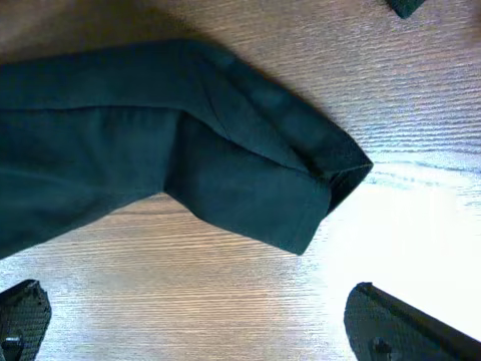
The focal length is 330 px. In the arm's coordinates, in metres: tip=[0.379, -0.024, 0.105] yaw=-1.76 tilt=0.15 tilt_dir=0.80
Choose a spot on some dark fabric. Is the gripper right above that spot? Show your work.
Dark fabric: at (26, 145)
Where the gripper would land: (218, 185)
Offset right in the picture ≈ -0.121 m
Offset up in the picture ≈ 0.016 m
Picture right, in the arm's axes = (cos(yaw), sin(yaw)) = (cos(-1.76), sin(-1.76)) = (-0.188, -0.982)
Picture up, in the arm's axes = (-sin(yaw), cos(yaw)) = (0.982, -0.188)
Move = offset right × picture right + offset up × picture up = -0.121 × (-0.188, -0.982) + 0.016 × (0.982, -0.188) = (0.038, 0.116) m
New position = tip + move = (0.379, -0.024) + (0.038, 0.116) = (0.417, 0.092) m
Distance to move = √(0.038² + 0.116²) = 0.122 m
Lined up (within 0.02 m)? 0.122 ≥ 0.02, so no
